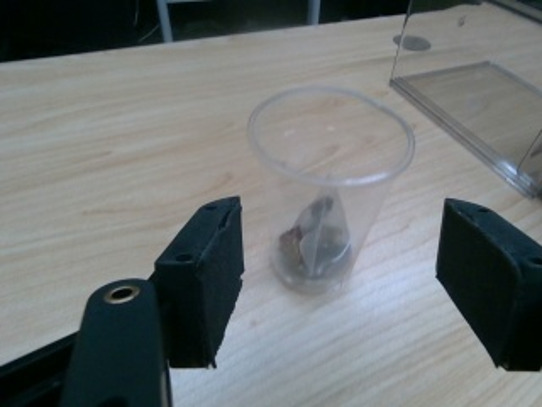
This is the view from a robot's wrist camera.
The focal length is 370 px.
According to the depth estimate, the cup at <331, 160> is 19.7 cm from the camera.
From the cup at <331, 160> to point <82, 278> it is 15.1 cm.
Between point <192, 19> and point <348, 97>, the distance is 202.9 cm.
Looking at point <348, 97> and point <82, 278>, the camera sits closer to point <348, 97>.
